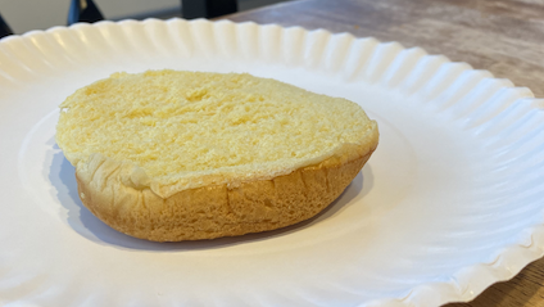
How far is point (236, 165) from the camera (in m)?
0.216
